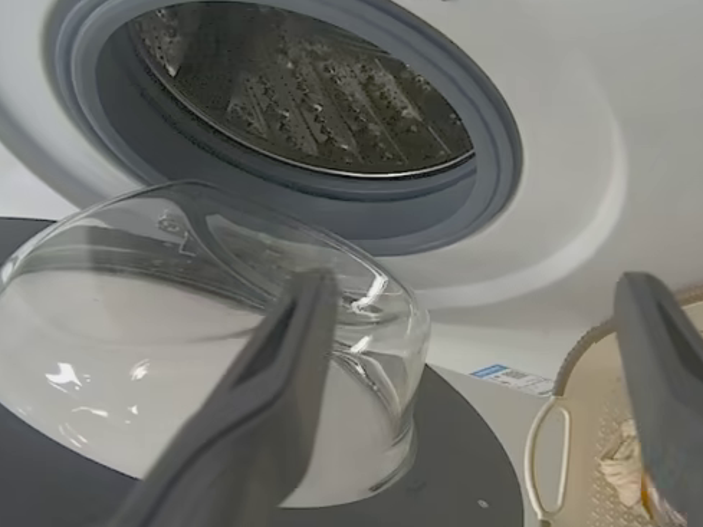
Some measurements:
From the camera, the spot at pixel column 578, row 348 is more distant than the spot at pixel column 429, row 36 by 10 inches.
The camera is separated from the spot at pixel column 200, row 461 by 3 inches.
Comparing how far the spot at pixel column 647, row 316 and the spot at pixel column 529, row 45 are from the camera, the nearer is the spot at pixel column 647, row 316.
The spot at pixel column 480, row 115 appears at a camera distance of 17 inches.
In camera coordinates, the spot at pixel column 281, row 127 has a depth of 27 inches.
